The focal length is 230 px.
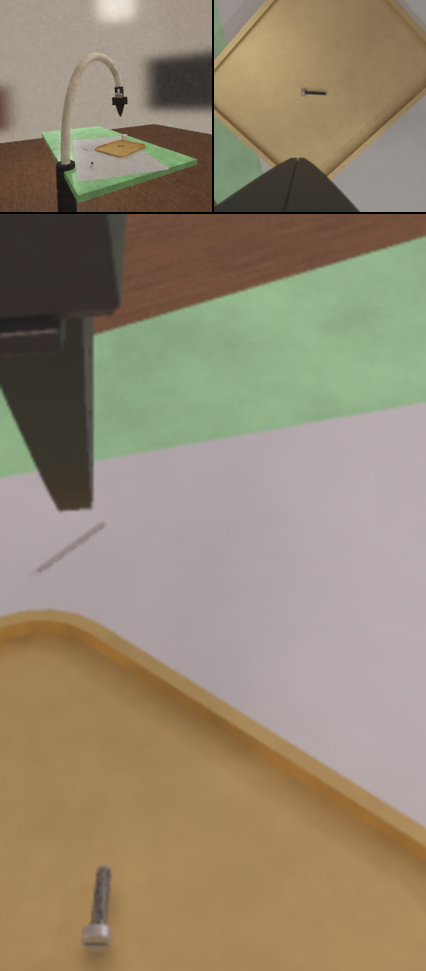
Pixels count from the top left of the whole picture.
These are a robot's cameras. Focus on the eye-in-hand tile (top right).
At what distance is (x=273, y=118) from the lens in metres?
0.336

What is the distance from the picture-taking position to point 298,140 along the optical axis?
1.123 feet

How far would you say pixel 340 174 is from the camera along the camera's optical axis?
356 millimetres

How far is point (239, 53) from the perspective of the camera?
0.317m

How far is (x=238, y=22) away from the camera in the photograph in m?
0.311

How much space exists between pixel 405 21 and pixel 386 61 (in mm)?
56

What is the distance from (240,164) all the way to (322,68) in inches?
7.73

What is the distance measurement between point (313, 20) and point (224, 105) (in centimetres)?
17.5

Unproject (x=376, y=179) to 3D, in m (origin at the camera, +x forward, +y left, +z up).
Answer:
(0.357, -0.087, -0.112)

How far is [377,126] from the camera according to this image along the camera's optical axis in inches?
13.24

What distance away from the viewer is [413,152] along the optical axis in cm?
34.7

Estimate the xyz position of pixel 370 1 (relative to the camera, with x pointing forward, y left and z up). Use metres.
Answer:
(0.301, -0.065, 0.136)

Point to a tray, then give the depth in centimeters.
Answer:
(321, 55), 31.6 centimeters

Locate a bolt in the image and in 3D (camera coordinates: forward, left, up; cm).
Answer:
(309, 92), at (31.9, 1.5, 1.9)

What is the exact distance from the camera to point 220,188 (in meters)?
0.365
